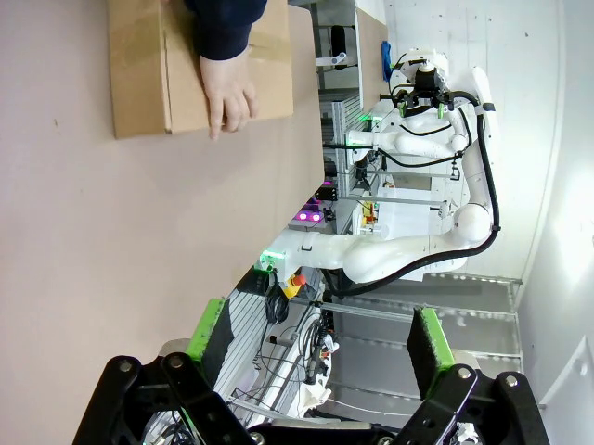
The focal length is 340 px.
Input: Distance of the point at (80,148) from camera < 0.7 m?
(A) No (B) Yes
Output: B
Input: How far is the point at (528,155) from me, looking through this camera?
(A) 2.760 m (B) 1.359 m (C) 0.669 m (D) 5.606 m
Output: A
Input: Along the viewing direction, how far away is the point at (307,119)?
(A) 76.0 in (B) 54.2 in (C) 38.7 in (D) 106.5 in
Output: C
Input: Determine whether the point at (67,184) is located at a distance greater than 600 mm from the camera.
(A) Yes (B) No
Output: B
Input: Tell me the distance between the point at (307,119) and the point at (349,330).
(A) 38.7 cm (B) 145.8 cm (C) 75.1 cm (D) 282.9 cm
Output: D
